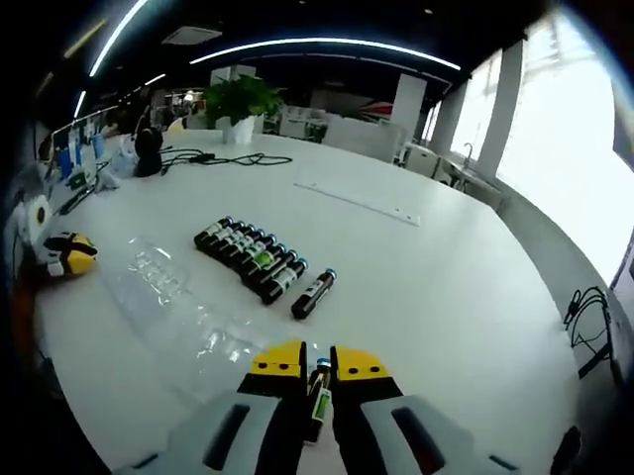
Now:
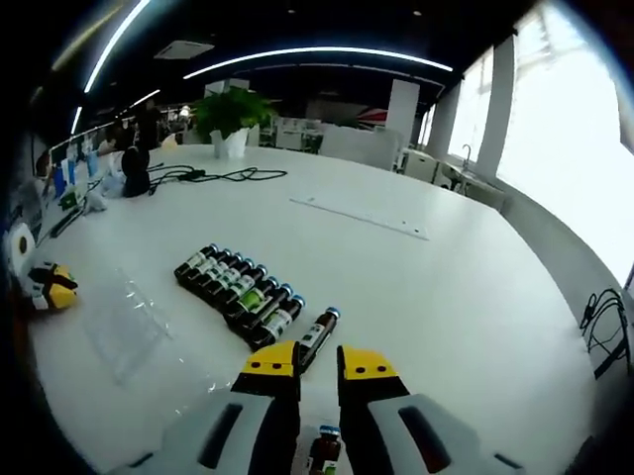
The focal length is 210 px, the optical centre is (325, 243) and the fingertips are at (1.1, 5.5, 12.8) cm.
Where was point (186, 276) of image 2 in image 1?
[205, 242]
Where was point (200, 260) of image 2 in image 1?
[218, 229]
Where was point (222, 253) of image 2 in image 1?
[237, 224]
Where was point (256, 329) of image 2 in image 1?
[267, 282]
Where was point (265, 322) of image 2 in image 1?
[275, 277]
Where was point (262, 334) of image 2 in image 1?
[272, 286]
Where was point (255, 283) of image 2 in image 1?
[266, 248]
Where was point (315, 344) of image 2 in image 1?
[315, 295]
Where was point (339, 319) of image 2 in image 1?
[336, 280]
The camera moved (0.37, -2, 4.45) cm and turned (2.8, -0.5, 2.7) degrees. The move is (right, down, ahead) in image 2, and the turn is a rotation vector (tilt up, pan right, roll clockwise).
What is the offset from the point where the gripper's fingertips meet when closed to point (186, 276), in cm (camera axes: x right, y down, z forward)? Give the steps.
In image 1: (205, 242)
Lens distortion: too large to triangulate
Estimated depth ≈ 19.7 cm
Right of the camera ≈ -15.7 cm
Down from the camera ≈ 3.7 cm
Offset = (right, down, depth) - fingertips = (-15.7, 3.7, 19.7) - (1.1, 5.5, 12.8) = (-16.8, -1.8, 6.9) cm
If I closed now, would that point be between the fingertips? no
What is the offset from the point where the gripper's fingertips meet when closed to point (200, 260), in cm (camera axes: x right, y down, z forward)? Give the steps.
In image 1: (218, 229)
Lens distortion: too large to triangulate
Estimated depth ≈ 22.0 cm
Right of the camera ≈ -15.1 cm
Down from the camera ≈ 2.1 cm
Offset = (right, down, depth) - fingertips = (-15.1, 2.1, 22.0) - (1.1, 5.5, 12.8) = (-16.2, -3.4, 9.2) cm
If I closed now, would that point be between the fingertips? no
